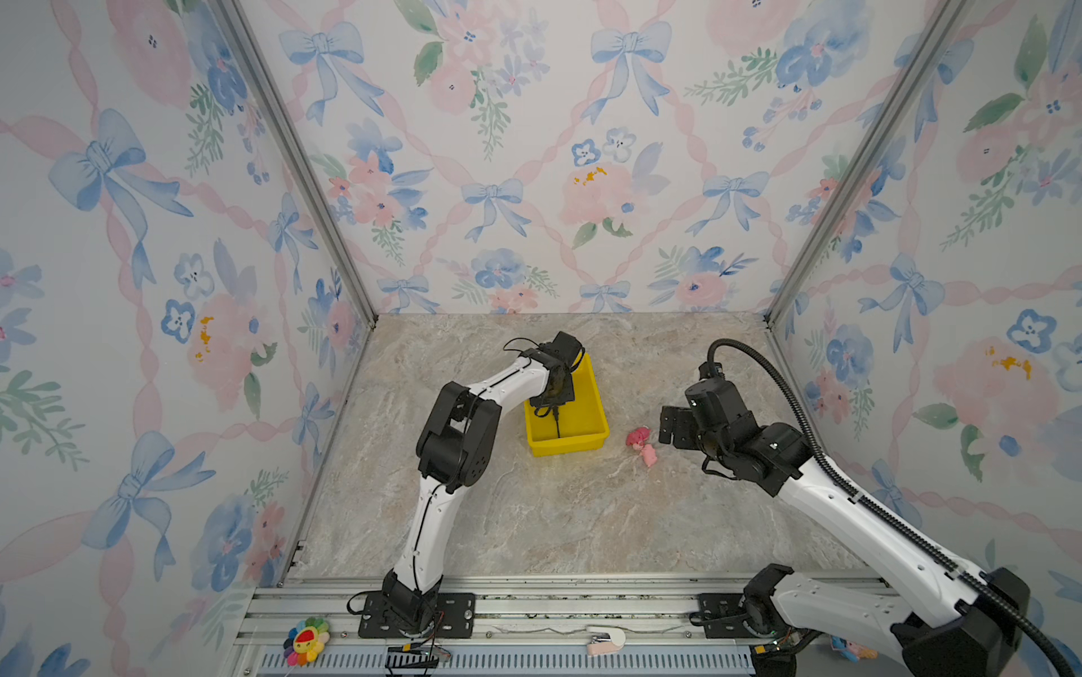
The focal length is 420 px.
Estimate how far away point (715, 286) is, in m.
1.181
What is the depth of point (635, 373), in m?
1.101
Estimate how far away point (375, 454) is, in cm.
95.6
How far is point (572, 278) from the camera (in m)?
1.159
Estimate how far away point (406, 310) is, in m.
1.247
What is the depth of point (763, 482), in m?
0.535
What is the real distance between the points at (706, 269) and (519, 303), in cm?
52.6
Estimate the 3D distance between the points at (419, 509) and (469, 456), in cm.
12.8
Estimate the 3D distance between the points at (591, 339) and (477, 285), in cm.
35.4
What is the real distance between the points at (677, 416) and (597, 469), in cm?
30.4
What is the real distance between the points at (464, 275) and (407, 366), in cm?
29.1
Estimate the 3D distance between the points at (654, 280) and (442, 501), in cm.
83.6
